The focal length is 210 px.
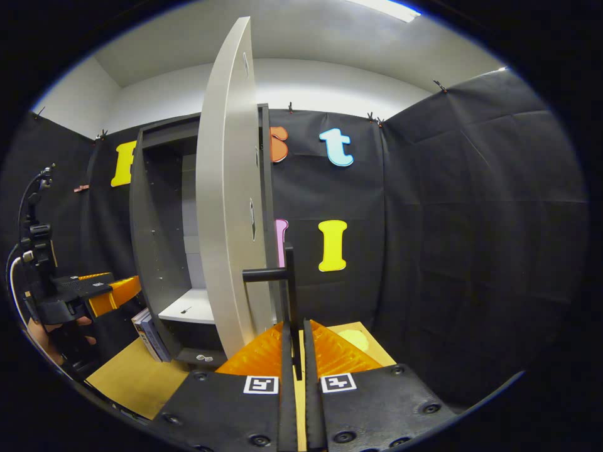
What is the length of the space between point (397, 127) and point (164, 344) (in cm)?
134.6

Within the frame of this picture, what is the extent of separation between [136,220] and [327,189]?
0.836 meters

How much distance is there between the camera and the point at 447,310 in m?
0.582

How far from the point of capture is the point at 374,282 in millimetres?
1047

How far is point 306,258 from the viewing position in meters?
1.000

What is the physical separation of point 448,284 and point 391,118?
3.165ft

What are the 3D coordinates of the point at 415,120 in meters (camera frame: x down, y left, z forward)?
(-0.556, -0.538, 0.710)

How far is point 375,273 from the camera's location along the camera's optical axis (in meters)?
1.045

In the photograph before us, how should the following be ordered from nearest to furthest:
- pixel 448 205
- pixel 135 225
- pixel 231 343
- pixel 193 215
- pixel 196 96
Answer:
pixel 231 343
pixel 135 225
pixel 193 215
pixel 448 205
pixel 196 96

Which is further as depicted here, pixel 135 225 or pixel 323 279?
pixel 323 279

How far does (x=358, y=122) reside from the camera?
0.989 metres

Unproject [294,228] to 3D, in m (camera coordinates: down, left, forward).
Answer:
(0.012, 0.035, 0.981)

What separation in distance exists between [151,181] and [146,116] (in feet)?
2.981

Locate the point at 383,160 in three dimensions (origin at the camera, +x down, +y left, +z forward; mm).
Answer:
(-414, -459, 1005)

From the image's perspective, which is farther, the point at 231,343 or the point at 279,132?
the point at 279,132

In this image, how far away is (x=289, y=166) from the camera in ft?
3.112

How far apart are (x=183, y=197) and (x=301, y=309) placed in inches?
34.03

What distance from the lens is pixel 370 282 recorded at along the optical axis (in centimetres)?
104.5

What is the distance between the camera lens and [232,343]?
9.0cm

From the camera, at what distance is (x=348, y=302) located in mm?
1038

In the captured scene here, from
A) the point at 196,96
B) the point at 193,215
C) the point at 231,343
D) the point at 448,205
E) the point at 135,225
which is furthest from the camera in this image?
the point at 196,96

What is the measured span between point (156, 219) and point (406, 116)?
3.656 feet

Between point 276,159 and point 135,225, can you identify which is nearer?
point 135,225
